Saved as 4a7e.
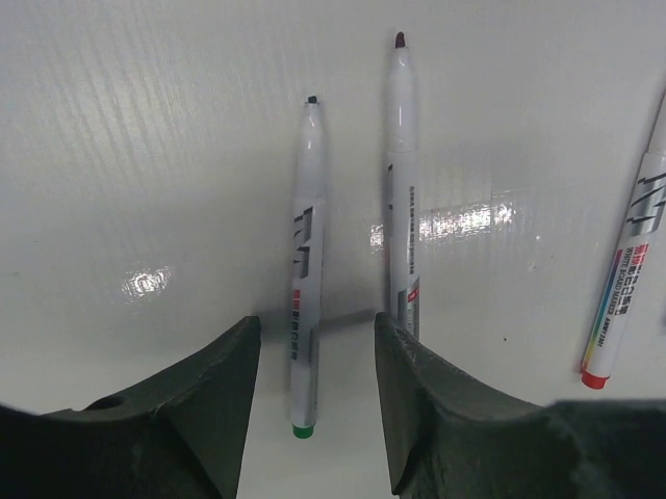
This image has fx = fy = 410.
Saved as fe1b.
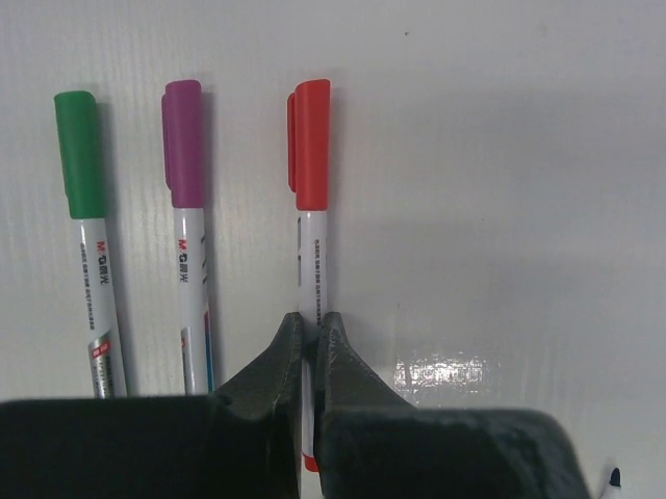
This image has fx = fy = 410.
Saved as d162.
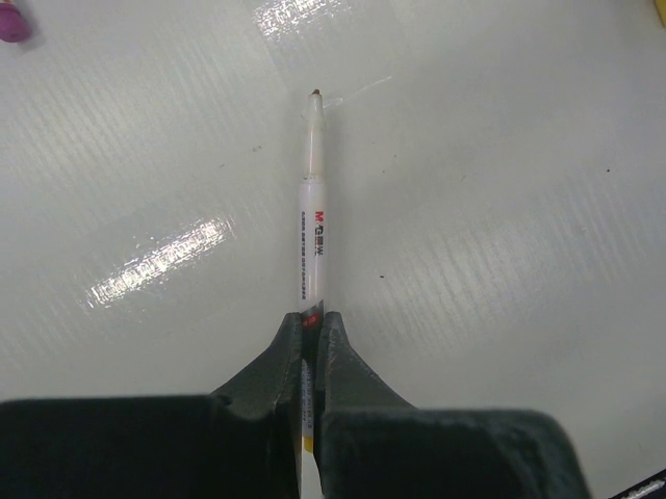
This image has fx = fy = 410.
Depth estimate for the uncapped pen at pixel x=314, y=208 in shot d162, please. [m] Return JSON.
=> {"value_m": 0.138}
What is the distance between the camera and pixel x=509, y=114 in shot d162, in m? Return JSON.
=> {"value_m": 0.156}
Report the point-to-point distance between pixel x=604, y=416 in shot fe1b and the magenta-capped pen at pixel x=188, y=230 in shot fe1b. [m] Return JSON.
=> {"value_m": 0.176}
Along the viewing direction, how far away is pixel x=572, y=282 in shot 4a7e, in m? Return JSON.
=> {"value_m": 0.156}
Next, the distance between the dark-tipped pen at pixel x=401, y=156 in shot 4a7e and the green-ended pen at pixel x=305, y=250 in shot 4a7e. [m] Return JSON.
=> {"value_m": 0.043}
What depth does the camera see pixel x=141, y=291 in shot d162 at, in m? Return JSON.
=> {"value_m": 0.153}
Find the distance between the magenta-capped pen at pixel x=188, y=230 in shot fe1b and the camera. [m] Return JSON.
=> {"value_m": 0.139}
